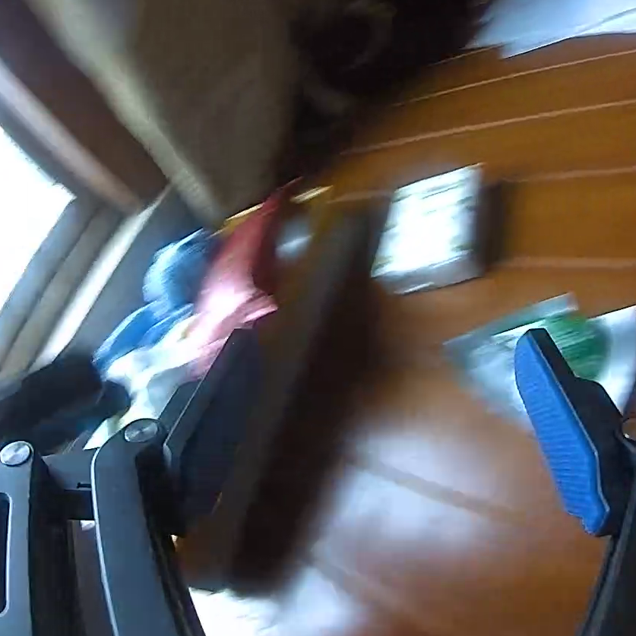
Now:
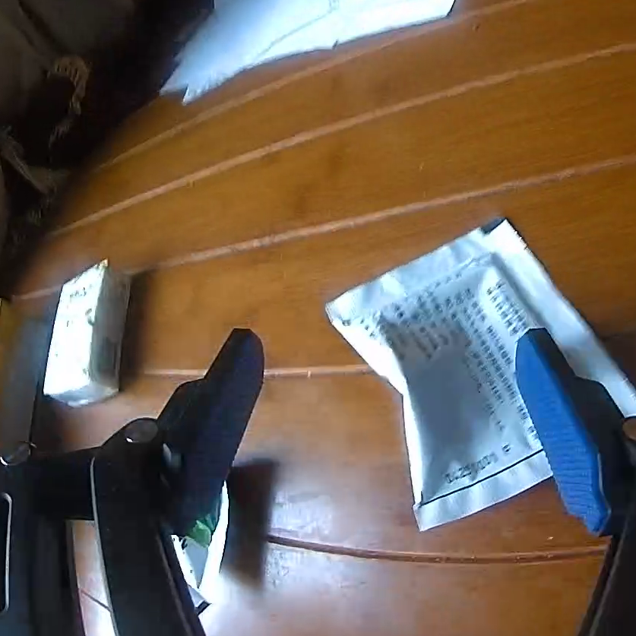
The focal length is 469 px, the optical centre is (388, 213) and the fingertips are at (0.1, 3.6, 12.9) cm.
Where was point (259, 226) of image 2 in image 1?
[628, 158]
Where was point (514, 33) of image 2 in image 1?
out of view
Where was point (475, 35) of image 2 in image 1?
out of view
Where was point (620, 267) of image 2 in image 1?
out of view
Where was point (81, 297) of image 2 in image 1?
[447, 191]
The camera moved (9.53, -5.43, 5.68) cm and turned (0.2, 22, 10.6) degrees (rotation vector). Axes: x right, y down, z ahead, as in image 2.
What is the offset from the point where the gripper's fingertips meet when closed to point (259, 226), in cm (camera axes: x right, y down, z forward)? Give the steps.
Match in image 1: (628, 158)
Lens distortion: too large to triangulate
Estimated depth ≈ 22.6 cm
Right of the camera ≈ -6.4 cm
Down from the camera ≈ 0.7 cm
From the fingertips = (right, down, depth) − fingertips = (-6.4, 0.7, 22.6) − (0.1, 3.6, 12.9) = (-6.5, -2.9, 9.7) cm
Between the fingers? no
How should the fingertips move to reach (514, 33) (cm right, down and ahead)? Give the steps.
Match in image 1: out of view, so can't triangulate
Estimated depth ≈ 22.6 cm
Right of the camera ≈ 6.5 cm
Down from the camera ≈ -9.4 cm
From the fingertips = (right, down, depth) − fingertips = (6.5, -9.4, 22.6) − (0.1, 3.6, 12.9) = (6.4, -13.0, 9.7) cm
Between the fingers? no
